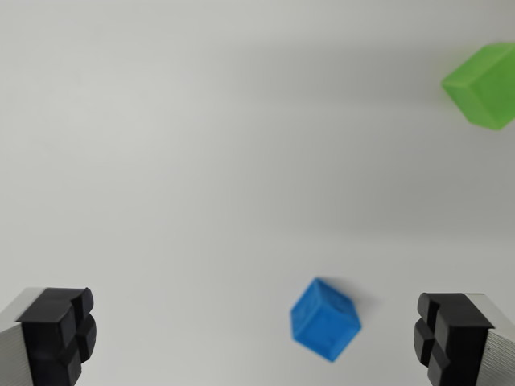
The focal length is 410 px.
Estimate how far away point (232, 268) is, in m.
0.469
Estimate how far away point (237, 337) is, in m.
0.494
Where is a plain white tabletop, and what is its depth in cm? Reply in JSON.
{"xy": [201, 161], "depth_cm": 43.3}
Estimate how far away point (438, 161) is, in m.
0.431
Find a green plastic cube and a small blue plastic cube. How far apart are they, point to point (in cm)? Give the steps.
Green plastic cube: at (484, 85), depth ≈ 35.9 cm
Small blue plastic cube: at (325, 319), depth ≈ 43.1 cm
Gap across the image ≈ 26.0 cm
Depth gap = 43.1 - 35.9 = 7.2 cm
Straight-line distance = sqrt(gap across the image^2 + depth gap^2) = sqrt(26.0^2 + 7.2^2) = 27.0 cm
